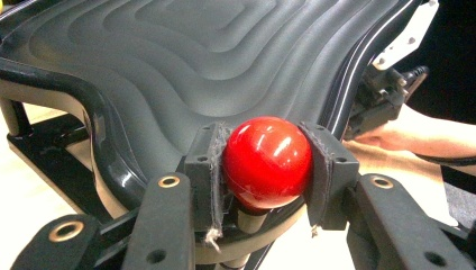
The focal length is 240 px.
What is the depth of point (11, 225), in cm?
18.7
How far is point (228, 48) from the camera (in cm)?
19.6
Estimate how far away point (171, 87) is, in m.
0.173
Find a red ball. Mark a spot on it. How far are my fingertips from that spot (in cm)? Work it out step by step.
Where the fingertips would meet: pixel (258, 151), depth ≈ 11.4 cm
Red ball: pixel (266, 154), depth ≈ 8.1 cm
Ahead = object depth - fingertip depth = 8.1 - 11.4 = -3.3 cm
Right of the fingertips ≈ 0.0 cm
Down from the fingertips ≈ -0.1 cm
Straight-line distance = √(ahead² + right² + down²) = √((-3.3)² + 0.0² + (-0.1)²) = 3.3 cm
